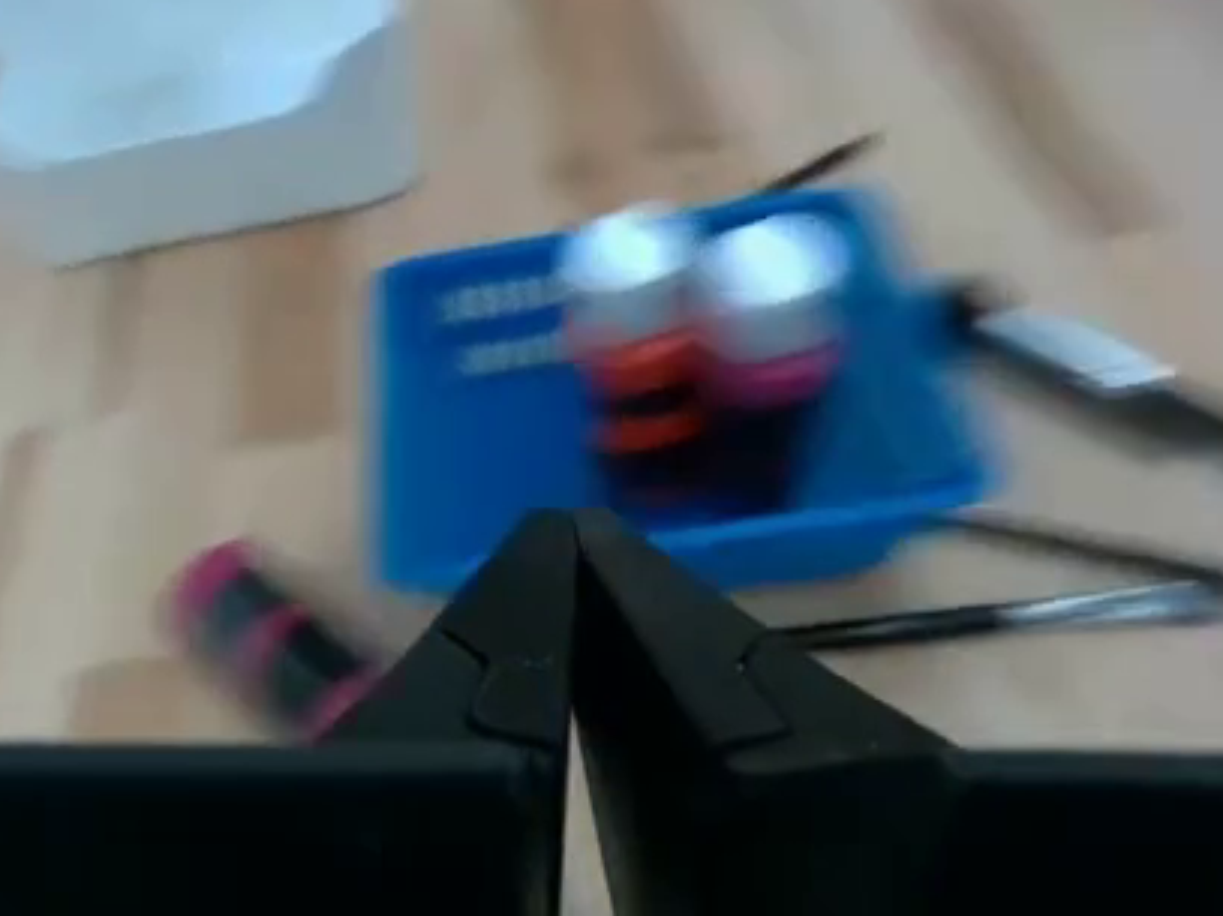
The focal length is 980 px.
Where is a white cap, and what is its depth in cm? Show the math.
Location: (767, 280)
Edges: (697, 300), (845, 276)
Apparent span = sqrt((845 - 697)**2 + (300 - 276)**2) = 150 px
Actual span ~ 3.5 cm
Depth = focal length * actual span / apparent span = 980 * 3.5 / 150 = 22.9 cm
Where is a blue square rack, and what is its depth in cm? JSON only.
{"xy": [482, 448], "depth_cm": 33.3}
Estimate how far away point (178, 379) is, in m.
0.377
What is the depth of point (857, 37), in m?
0.437
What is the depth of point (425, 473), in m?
0.290
